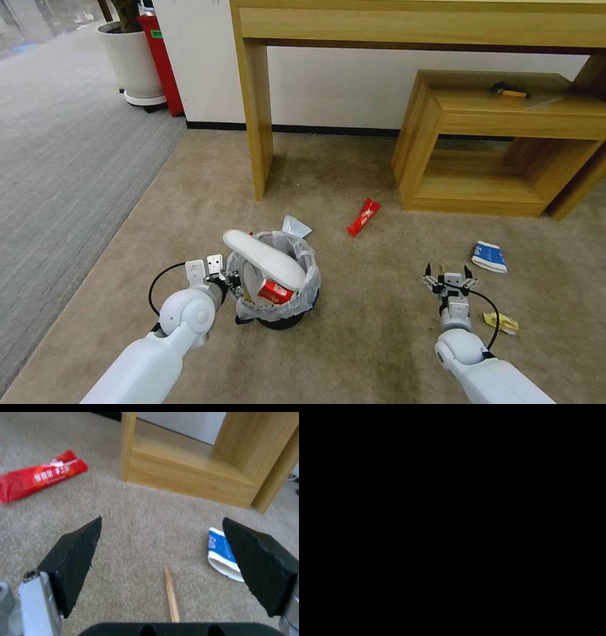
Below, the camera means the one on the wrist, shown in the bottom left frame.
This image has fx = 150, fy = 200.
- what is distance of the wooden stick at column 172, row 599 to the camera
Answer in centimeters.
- 31.5 cm.
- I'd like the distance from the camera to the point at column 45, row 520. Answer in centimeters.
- 35.3 cm.
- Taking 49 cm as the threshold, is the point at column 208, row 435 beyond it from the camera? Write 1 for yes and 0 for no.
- 1
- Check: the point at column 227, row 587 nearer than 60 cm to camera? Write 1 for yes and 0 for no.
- 1
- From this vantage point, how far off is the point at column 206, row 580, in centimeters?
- 38.1 cm.
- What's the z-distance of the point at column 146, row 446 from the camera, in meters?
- 0.553 m.
